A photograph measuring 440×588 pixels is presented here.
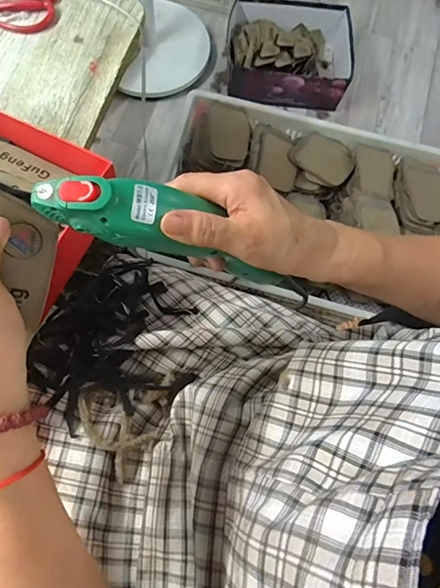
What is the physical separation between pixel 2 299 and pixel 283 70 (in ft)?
3.530

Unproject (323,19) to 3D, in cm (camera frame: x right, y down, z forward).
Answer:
(30.2, -80.1, 117.1)

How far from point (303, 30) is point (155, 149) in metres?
0.585

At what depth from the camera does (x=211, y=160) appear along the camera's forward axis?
2.907 ft

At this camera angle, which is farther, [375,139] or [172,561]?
[375,139]

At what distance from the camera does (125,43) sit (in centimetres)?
51.2

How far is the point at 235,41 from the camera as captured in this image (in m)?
1.136

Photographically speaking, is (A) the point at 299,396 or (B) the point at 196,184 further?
(A) the point at 299,396

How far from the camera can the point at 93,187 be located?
0.242 metres

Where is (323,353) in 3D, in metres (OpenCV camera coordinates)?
(0.079, 0.044, 0.322)

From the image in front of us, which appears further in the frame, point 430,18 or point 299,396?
point 430,18

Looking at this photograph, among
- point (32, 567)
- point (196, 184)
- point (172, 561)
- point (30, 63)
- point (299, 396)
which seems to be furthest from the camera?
point (30, 63)

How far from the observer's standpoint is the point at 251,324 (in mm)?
485

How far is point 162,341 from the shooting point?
43.2 centimetres

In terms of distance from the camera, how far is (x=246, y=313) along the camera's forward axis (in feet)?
1.607

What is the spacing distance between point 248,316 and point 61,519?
29.7cm

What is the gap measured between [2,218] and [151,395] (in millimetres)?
251

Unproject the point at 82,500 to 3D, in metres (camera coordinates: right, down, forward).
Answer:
(-0.122, 0.181, 0.367)

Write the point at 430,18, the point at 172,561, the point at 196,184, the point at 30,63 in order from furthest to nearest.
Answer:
the point at 430,18, the point at 30,63, the point at 172,561, the point at 196,184

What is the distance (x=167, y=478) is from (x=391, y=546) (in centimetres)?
27.6

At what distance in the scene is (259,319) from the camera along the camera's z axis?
0.487 meters

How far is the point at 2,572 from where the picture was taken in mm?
210

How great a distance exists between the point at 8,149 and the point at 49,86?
0.365 ft
